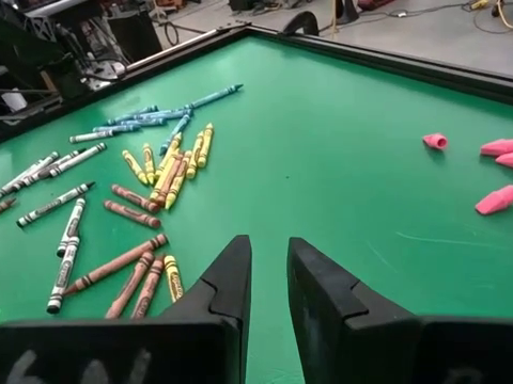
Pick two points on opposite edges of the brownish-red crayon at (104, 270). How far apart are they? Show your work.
Physical span ≈ 9.2 cm
Edge pixels: (64, 293), (166, 236)
Span in the image = √((166 − 64)² + (293 − 236)²) = 117 px
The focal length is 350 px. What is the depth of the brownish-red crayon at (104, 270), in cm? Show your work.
Depth = focal length × physical span ÷ span in the image = 350 × 9.2 ÷ 117 = 27.5 cm
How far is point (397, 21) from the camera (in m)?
3.21
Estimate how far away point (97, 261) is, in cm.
30.9
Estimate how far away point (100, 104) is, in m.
0.66
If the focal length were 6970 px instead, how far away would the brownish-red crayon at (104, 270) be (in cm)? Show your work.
Depth = focal length × physical span ÷ span in the image = 6970 × 9.2 ÷ 117 = 548.1 cm
